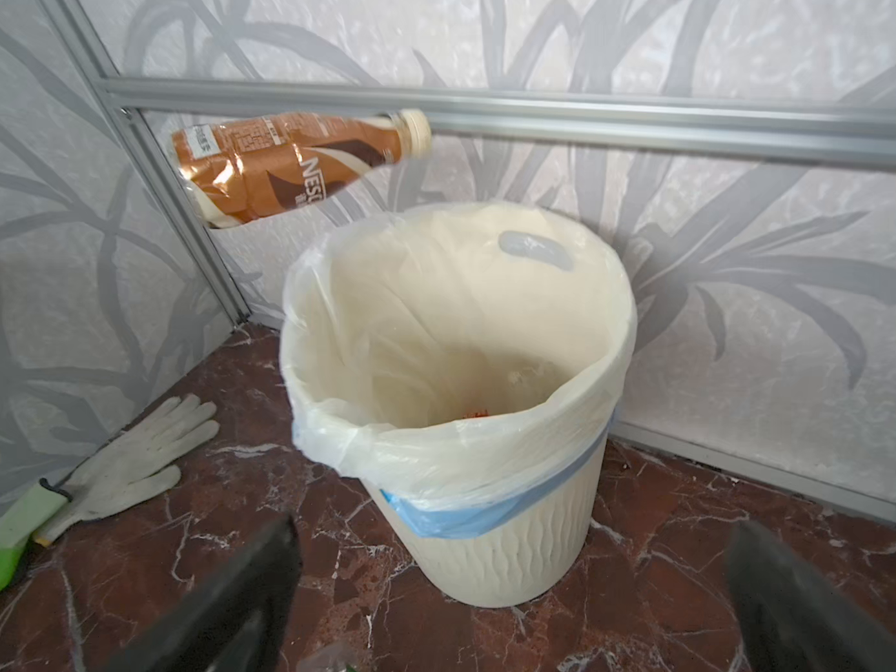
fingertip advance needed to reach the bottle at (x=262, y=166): 22 cm
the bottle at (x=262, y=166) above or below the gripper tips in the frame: above
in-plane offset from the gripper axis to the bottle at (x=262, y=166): 15 cm left / 3 cm up
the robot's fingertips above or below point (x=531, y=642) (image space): above
